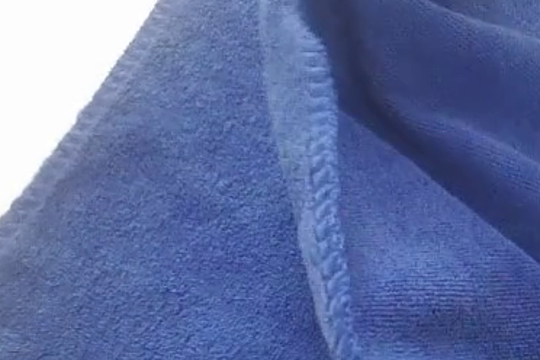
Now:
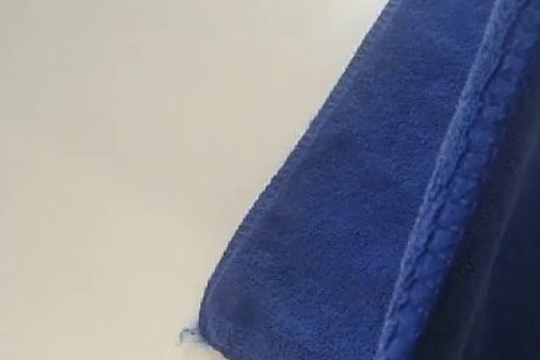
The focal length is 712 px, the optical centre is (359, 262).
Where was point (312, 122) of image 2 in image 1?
[82, 113]
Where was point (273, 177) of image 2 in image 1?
[15, 201]
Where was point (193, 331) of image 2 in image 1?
out of view
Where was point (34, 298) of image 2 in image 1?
out of view
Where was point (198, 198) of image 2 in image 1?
out of view
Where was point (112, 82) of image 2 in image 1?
out of view
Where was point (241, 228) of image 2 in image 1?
out of view
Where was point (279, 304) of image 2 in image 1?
out of view
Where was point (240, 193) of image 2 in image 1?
out of view
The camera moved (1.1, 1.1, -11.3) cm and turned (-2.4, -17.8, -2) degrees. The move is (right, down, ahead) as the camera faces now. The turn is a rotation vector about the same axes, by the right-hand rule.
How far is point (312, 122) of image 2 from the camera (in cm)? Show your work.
In image 1: (82, 113)
Lens distortion: small
Without the rotation = (82, 113) rotated by (2.4, 17.8, 2) degrees = (320, 87)
Parallax in y = 87 - 122 = -35 px
Pixels from centre = 87 - 262 = -175 px
Depth = (focal length · move down - pixels from centre · move ahead) / parallax = (712 · 1.1 - (-175) · (-11.3)) / (-35) = (783.2 - 1977.5) / (-35) = -1194.3 / (-35) = 34.1 cm
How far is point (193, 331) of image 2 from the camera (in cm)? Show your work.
In image 1: out of view, so can't triangulate
Depth by eye ≈ 33.3 cm
